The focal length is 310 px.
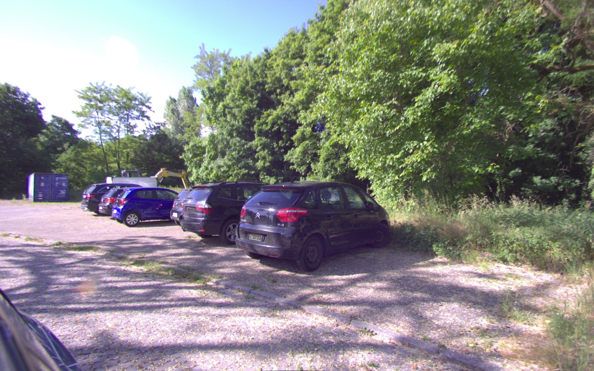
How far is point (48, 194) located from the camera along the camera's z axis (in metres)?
27.9

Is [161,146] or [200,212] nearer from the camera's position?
[200,212]

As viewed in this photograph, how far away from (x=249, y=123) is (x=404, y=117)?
18869 mm

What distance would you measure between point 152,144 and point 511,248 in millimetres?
47334

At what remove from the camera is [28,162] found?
40.6 metres

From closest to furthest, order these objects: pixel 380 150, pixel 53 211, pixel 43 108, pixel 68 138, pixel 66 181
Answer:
pixel 380 150 < pixel 53 211 < pixel 66 181 < pixel 43 108 < pixel 68 138

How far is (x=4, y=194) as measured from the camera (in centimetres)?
3730

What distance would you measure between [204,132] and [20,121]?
2449cm

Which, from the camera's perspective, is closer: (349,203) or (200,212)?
(349,203)

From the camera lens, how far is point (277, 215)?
5.55 metres

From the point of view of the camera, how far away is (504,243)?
6.43 metres

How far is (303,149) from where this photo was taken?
72.0 feet

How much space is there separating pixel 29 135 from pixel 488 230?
50.3 m

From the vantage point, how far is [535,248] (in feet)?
19.5

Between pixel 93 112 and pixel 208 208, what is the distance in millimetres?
43744

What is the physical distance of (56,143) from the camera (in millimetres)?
59666

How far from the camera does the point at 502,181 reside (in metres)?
20.0

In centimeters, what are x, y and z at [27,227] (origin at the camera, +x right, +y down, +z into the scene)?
(-988, 156, 1153)

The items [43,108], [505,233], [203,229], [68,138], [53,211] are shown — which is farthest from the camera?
[68,138]

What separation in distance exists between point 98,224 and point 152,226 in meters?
2.45

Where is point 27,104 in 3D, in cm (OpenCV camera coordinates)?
(-3414, -997, 3979)

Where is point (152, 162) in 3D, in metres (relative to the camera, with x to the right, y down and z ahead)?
(-20.00, -3.03, 44.09)

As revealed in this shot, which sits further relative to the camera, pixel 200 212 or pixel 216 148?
pixel 216 148
